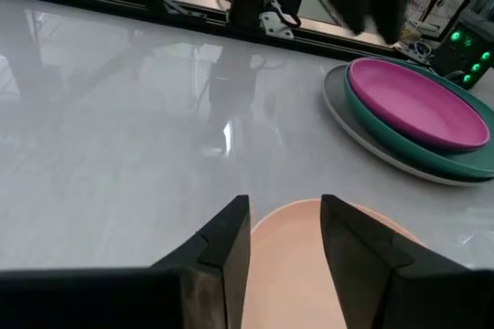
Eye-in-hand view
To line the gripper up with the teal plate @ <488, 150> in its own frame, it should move 29 cm to the right and 6 cm down.
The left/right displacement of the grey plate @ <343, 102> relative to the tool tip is 11 cm to the right.
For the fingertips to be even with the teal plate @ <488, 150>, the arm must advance 27 cm.
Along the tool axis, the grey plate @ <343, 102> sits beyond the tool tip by 31 cm.
